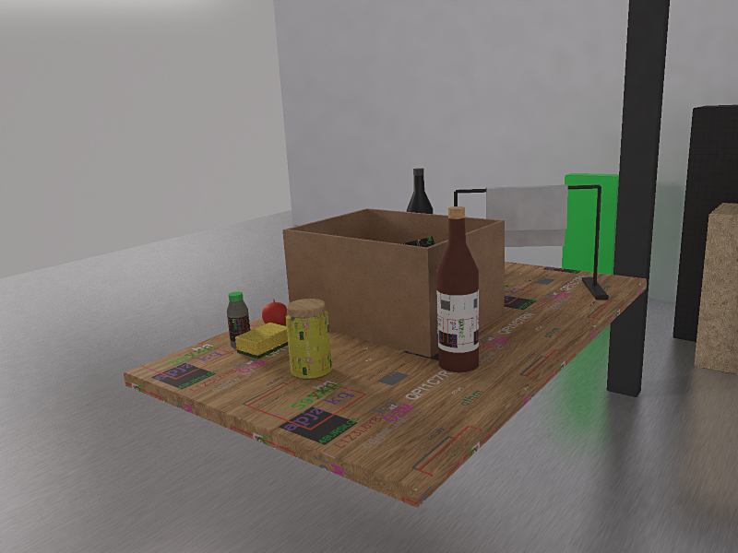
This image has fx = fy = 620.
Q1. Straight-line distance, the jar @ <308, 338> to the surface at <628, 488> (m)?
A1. 1.40

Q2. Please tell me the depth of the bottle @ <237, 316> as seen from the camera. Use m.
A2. 1.30

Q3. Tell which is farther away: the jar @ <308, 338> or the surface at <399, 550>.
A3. surface at <399, 550>

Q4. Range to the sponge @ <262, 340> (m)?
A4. 1.26

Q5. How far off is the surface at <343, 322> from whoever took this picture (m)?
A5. 1.35

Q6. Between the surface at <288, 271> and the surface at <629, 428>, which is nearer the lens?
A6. surface at <288, 271>

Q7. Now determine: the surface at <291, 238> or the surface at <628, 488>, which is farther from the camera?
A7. surface at <628, 488>

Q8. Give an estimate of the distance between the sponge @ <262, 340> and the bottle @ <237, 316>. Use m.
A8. 0.08

